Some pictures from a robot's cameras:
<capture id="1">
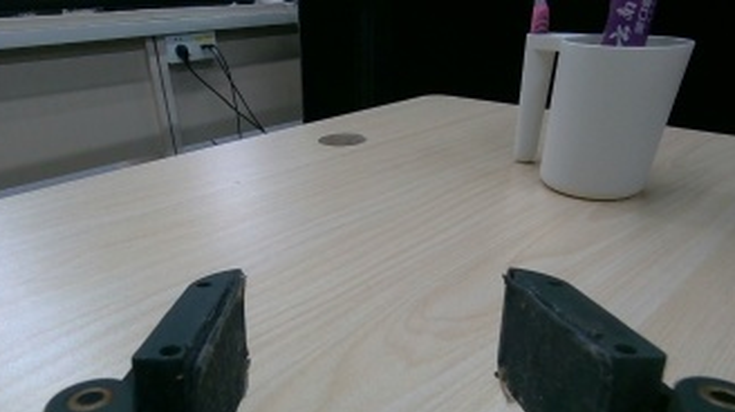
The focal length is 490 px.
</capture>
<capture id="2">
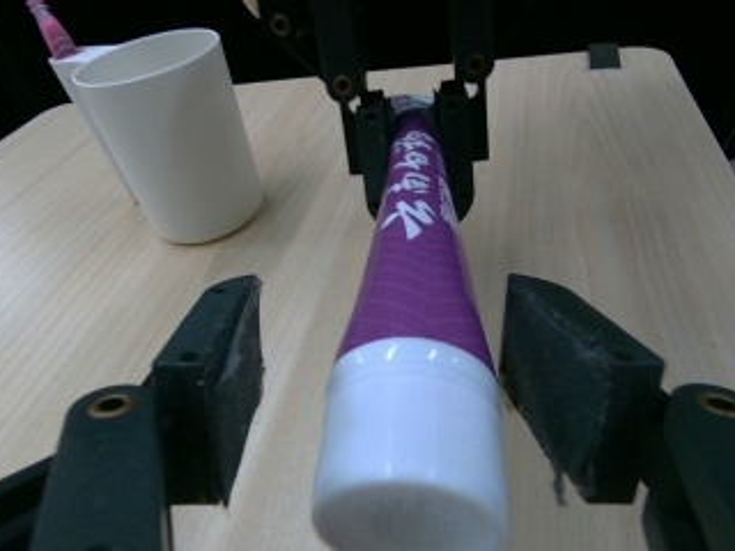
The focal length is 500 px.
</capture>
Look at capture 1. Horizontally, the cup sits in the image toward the right.
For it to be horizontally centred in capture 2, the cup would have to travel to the right.
